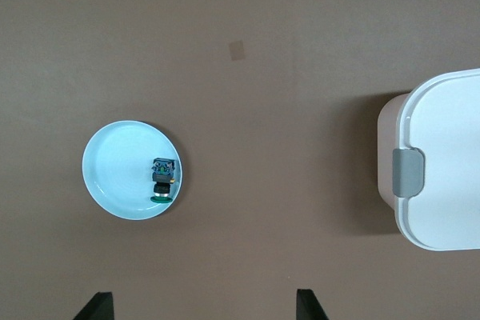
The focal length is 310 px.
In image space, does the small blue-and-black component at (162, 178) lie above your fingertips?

Yes.

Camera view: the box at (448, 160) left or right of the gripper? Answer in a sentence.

Relative to the gripper, the box at (448, 160) is on the right.

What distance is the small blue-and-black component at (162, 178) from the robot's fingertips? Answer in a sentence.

The gap between the jaw tips and the small blue-and-black component at (162, 178) is about 40.4 centimeters.

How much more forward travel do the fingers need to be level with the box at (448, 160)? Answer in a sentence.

In the gripper's forward direction, the gap from the tips to the box at (448, 160) measures 23.5 centimeters.

